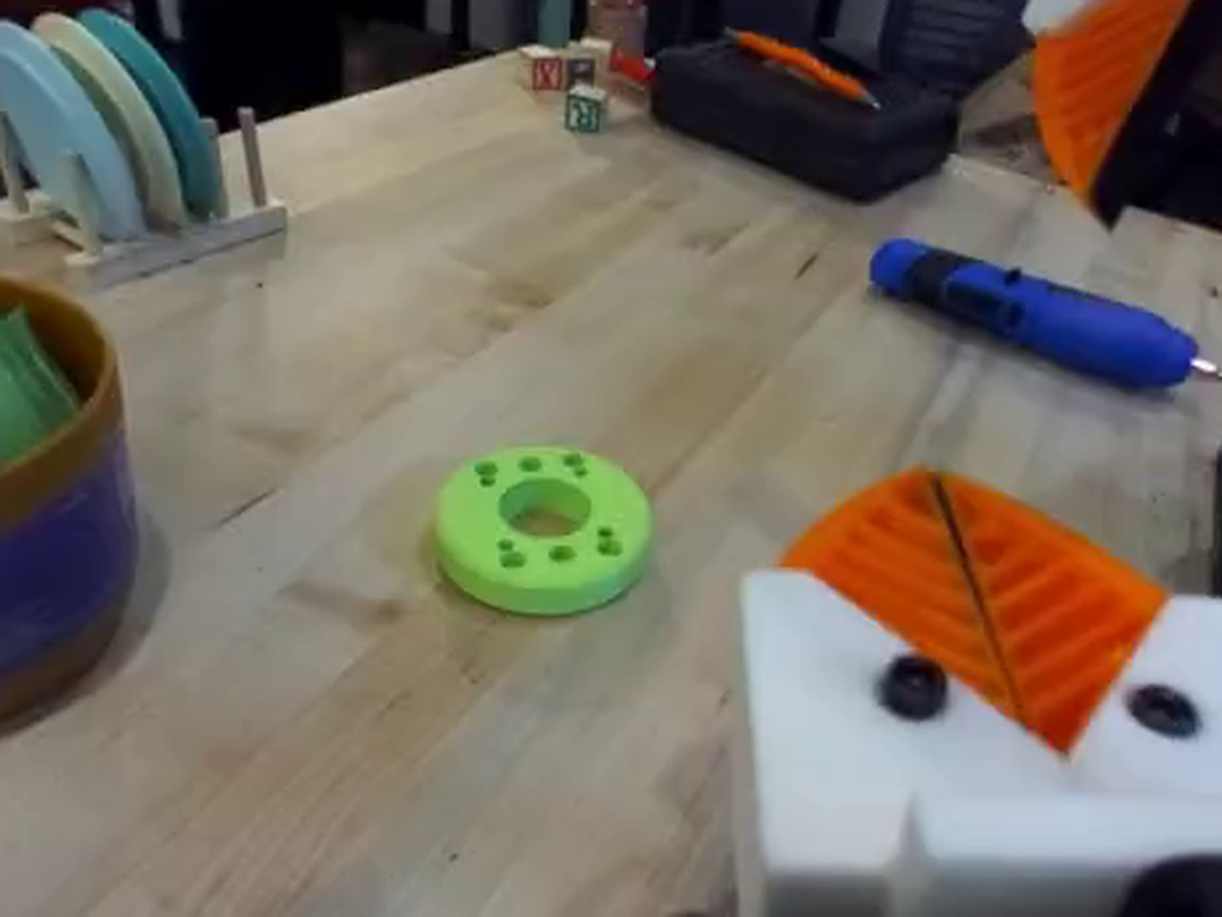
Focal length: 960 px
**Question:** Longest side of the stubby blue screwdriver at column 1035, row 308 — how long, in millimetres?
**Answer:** approx. 233mm

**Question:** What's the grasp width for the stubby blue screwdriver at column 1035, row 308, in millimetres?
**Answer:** approx. 45mm

